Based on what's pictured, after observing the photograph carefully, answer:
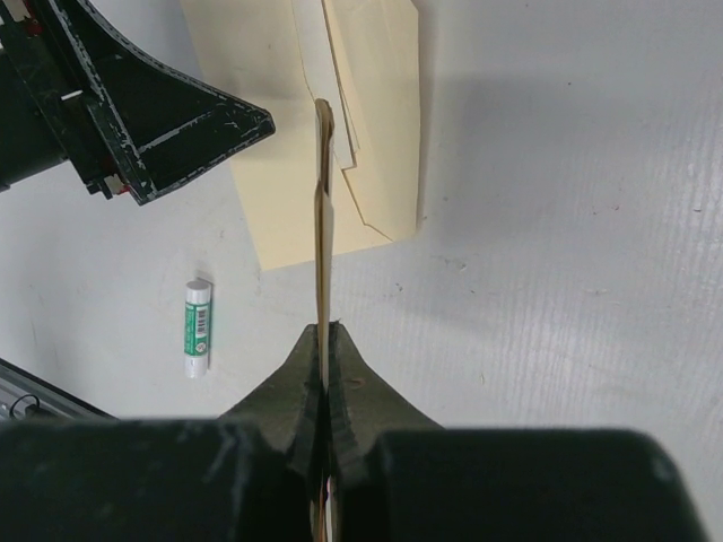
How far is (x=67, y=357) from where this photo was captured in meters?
0.524

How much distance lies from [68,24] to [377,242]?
193 millimetres

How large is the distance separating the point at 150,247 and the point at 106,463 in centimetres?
41.6

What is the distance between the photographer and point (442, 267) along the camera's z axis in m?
0.292

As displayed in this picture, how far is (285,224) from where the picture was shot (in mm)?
337

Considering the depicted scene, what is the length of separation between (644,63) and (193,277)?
329 mm

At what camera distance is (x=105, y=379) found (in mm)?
496

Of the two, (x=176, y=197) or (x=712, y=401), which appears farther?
(x=176, y=197)

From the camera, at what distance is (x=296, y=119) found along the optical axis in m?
0.312

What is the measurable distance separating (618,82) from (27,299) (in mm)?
602

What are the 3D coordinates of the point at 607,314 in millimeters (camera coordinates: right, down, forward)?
(125, 22, 257)

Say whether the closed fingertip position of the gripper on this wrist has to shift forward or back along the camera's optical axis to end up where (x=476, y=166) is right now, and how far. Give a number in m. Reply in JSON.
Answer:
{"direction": "forward", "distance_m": 0.120}

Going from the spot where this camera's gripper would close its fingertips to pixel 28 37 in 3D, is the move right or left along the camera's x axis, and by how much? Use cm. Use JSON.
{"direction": "left", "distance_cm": 12.6}

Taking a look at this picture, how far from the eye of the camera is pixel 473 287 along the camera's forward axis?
286 millimetres

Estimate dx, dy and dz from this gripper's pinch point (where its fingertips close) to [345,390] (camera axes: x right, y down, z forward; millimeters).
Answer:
(8, 3, -58)

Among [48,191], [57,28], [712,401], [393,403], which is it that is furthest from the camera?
[48,191]

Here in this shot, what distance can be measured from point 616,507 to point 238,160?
341mm

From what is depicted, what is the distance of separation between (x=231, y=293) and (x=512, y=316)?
0.212 meters

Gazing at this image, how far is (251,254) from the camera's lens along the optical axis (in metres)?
0.359

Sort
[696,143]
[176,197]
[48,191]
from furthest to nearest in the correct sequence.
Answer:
[48,191] → [176,197] → [696,143]

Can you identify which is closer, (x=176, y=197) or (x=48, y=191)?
(x=176, y=197)

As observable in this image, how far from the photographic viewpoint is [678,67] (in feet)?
0.721

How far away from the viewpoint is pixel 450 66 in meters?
0.263

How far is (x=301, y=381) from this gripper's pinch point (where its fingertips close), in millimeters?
54

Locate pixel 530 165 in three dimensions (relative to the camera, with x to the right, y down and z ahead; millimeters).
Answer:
(86, -54, 257)

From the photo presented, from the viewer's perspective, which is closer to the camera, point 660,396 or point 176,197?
point 660,396

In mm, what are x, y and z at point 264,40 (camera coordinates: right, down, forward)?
(-62, -148, 309)
